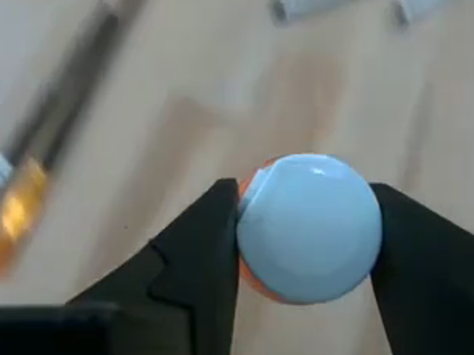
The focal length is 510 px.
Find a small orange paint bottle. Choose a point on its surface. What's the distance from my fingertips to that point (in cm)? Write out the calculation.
Where the fingertips would meet: pixel (302, 203), depth ≈ 11.0 cm
Small orange paint bottle: pixel (310, 226), depth ≈ 9.0 cm
Forward = object depth - fingertip depth = 9.0 - 11.0 = -2.0 cm
Right of the fingertips ≈ 0.0 cm
Down from the fingertips ≈ 0.1 cm
Distance = sqrt(forward^2 + right^2 + down^2) = sqrt((-2.0)^2 + 0.0^2 + 0.1^2) = 2.0 cm
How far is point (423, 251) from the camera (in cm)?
7.7
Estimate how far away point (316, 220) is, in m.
0.090
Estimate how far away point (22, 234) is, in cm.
25.9
